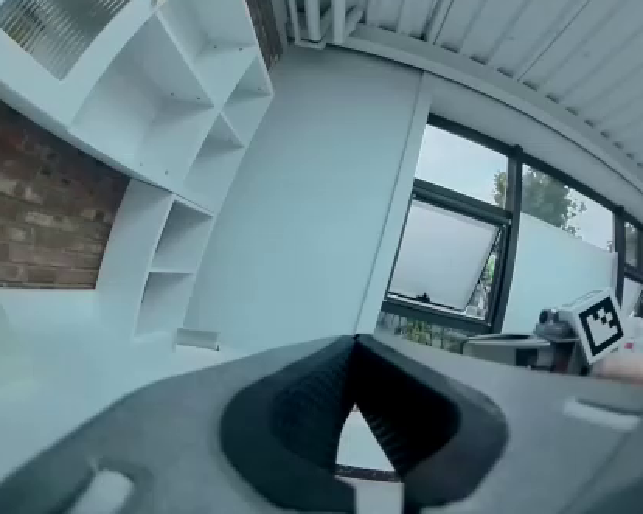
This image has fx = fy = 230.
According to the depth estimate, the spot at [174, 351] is seventy-three centimetres from the camera.
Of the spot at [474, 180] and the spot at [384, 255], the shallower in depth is the spot at [384, 255].
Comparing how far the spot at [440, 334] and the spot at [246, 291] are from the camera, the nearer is the spot at [246, 291].
